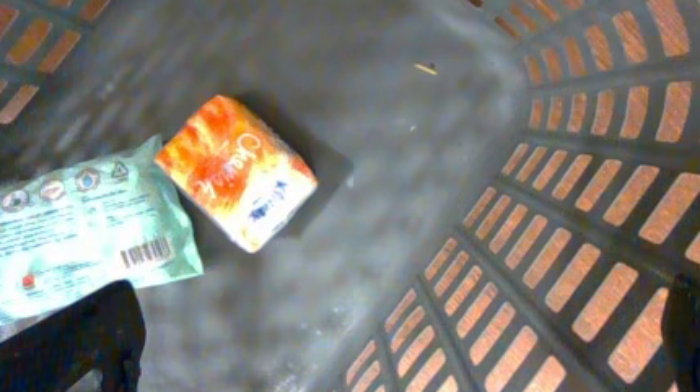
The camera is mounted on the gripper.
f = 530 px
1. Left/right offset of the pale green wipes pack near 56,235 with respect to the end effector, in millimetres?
Left 182 mm
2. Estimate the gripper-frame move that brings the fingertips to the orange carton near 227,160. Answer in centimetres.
Left 9.6 cm, then down 7.1 cm, then forward 17.4 cm
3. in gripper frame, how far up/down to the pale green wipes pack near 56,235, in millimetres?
Down 101 mm
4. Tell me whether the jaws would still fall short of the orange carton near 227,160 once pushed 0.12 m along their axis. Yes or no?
Yes
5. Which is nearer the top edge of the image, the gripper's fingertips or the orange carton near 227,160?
The orange carton near 227,160
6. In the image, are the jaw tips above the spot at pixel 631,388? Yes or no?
Yes
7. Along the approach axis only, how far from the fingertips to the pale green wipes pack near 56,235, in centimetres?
14.7 cm
